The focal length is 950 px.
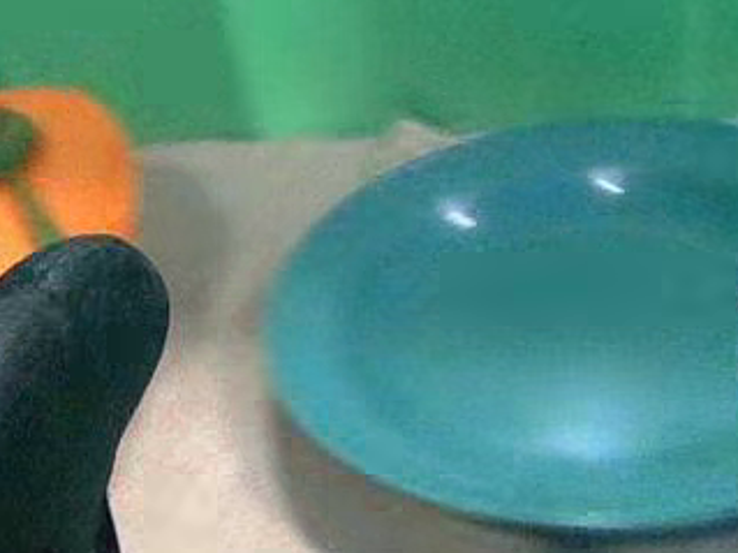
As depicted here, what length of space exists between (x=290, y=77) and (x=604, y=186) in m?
0.19

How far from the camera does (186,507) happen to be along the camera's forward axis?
293 millimetres

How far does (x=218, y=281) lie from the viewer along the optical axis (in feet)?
1.27

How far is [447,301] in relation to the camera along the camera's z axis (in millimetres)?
342

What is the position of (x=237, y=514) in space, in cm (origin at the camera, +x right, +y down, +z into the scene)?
(-3.9, 7.1, 28.7)

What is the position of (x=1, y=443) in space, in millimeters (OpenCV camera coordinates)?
(-26, 12, 67)

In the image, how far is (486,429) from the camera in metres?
0.29

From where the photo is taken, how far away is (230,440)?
311mm

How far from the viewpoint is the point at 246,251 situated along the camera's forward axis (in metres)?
0.40

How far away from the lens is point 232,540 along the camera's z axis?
0.28m

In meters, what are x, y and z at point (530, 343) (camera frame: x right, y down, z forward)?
(0.054, 0.022, 0.317)

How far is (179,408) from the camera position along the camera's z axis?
32.8cm

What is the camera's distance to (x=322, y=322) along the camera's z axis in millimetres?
321

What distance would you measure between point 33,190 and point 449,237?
163 mm

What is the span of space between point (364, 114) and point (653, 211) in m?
0.18

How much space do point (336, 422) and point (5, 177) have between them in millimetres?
187
